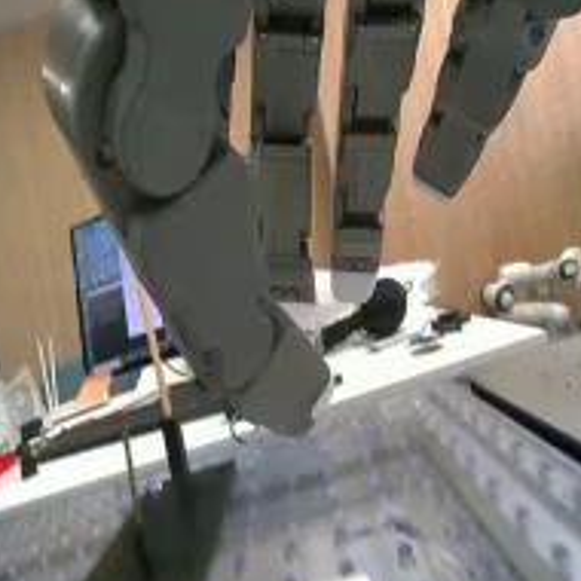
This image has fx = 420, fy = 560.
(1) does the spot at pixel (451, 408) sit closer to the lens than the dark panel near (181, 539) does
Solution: Nope
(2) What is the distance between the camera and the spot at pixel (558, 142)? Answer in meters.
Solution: 2.697
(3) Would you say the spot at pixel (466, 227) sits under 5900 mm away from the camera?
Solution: Yep
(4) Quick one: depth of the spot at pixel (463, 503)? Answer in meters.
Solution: 0.197
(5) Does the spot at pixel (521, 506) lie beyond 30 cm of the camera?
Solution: Nope
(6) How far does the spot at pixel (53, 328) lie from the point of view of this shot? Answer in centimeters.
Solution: 278.8
